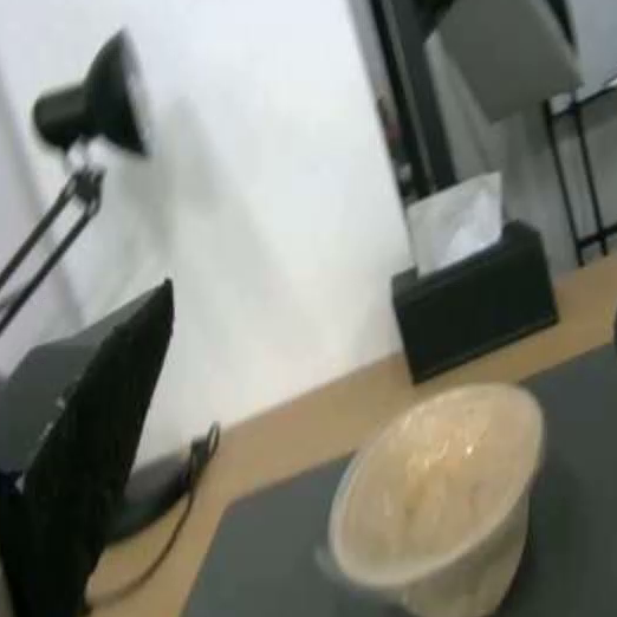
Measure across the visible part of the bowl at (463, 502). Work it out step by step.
Actual size ~ 13.7 cm
Edge pixels: (354, 457), (529, 529)
Apparent size = sqrt((529 - 354)**2 + (529 - 457)**2) = 189 px
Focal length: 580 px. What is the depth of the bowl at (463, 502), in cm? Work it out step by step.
Distance from the camera = focal length * actual size / apparent size = 580 * 13.7 / 189 = 42.0 cm
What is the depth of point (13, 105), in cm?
85.3
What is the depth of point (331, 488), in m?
0.60
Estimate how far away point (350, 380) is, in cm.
86.1
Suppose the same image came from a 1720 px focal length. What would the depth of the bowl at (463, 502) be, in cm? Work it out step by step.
Distance from the camera = focal length * actual size / apparent size = 1720 * 13.7 / 189 = 124.7 cm
